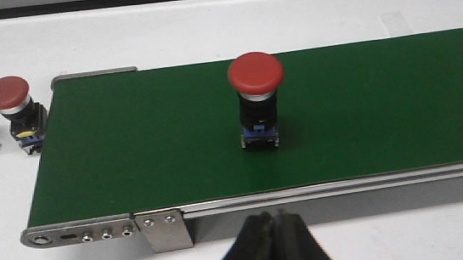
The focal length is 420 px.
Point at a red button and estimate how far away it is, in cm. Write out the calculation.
Location: (256, 72)
Edge pixels: (228, 73), (283, 73)
Apparent size = 283 − 228 = 55 px
Actual size ≈ 3.7 cm
Distance from the camera = focal length × actual size / apparent size = 420 × 3.7 / 55 = 28.3 cm
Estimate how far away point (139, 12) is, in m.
0.55
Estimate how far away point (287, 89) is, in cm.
37.3
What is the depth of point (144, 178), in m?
0.32
